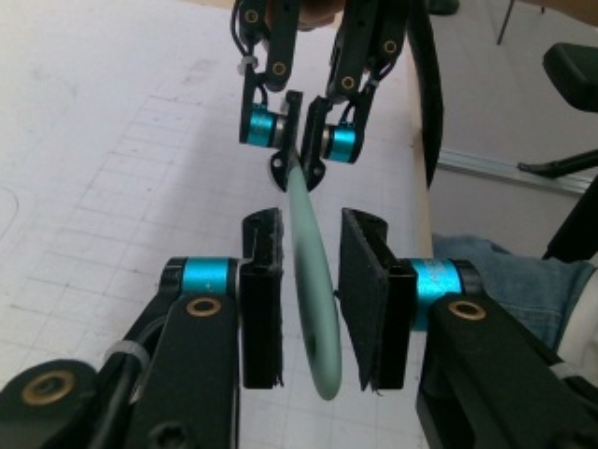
- Compare the depth of the point at <445, 180> and the point at <483, 126>. Which is farther?
- The point at <483, 126>
- Compute the depth of the point at <490, 195> in camera coordinates. In m, please.
- 1.27 m
- depth from camera for the point at <114, 384>
In m, please.
- 0.06 m
- What is the depth value of the point at <296, 373> in m?
- 0.22 m
- Can you tell how much farther the camera is from the point at <460, 86> than from the point at <490, 171> in m?
- 0.30 m
